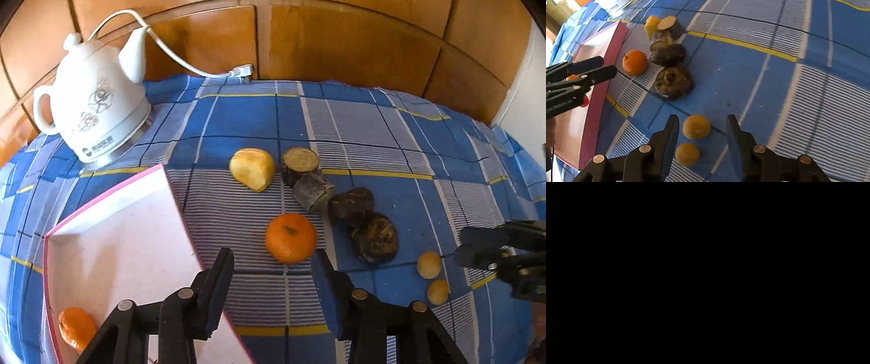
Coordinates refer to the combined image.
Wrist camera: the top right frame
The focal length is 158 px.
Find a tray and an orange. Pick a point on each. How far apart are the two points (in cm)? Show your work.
Tray: at (602, 92), depth: about 23.0 cm
Orange: at (634, 62), depth: about 21.1 cm
Gap in the image plane: about 8.7 cm
Depth gap = 23.0 - 21.1 = 1.9 cm
Distance = sqrt(gap in the image plane^2 + depth gap^2) = sqrt(8.7^2 + 1.9^2) = 8.9 cm
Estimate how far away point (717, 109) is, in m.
0.170
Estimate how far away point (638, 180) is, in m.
0.054
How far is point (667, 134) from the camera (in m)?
0.092
